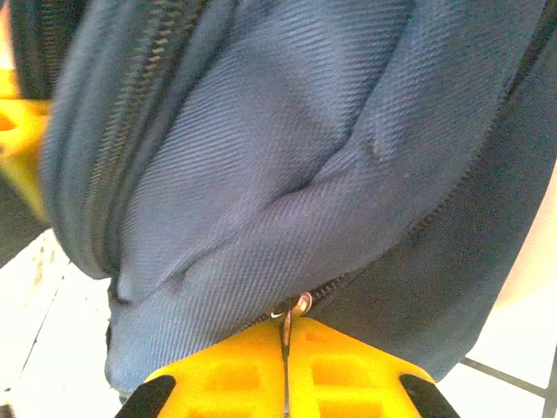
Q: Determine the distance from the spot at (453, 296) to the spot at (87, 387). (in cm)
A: 36.6 cm
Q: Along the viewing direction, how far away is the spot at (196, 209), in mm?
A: 82 mm
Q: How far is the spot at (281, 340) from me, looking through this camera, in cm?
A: 7.8 cm
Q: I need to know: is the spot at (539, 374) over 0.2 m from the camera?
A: no
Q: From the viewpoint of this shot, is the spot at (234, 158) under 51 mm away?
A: no
